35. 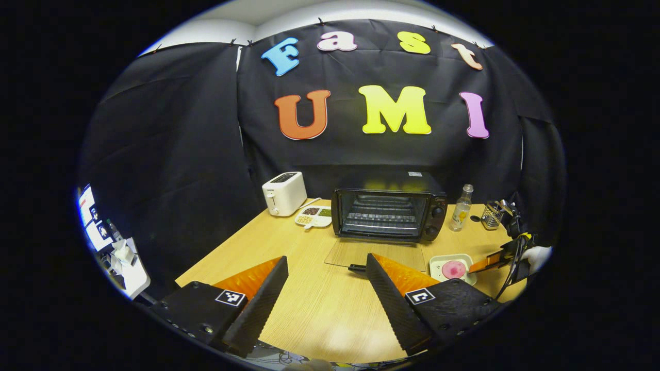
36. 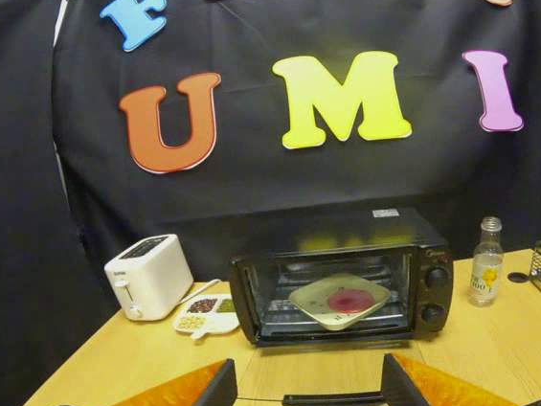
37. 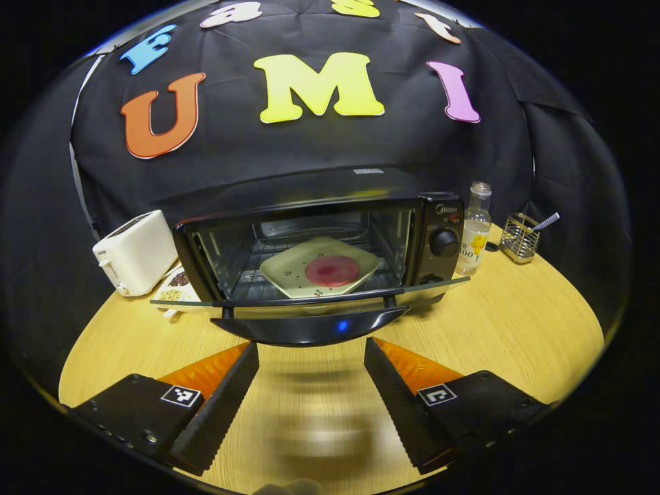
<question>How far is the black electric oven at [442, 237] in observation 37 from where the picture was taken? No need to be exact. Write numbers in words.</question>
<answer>Two hundred nine millimetres</answer>
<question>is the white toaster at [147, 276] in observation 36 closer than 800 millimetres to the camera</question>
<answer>Yes</answer>
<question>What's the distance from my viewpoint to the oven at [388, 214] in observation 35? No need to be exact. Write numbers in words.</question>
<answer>Five hundred thirty-seven millimetres</answer>
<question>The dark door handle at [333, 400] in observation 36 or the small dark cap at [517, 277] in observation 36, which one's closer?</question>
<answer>The dark door handle</answer>
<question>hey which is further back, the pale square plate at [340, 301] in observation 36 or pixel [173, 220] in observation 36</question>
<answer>Pixel [173, 220] in observation 36</answer>
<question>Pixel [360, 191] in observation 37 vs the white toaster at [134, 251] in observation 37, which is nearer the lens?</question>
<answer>Pixel [360, 191] in observation 37</answer>
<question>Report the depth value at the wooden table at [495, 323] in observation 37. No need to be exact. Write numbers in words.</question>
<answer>Two hundred thirty-four millimetres</answer>
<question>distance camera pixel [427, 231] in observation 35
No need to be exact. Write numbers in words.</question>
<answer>Three hundred ninety-two millimetres</answer>
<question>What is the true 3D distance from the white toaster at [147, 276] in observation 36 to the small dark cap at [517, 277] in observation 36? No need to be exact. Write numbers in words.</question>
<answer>Seven hundred eighty-two millimetres</answer>
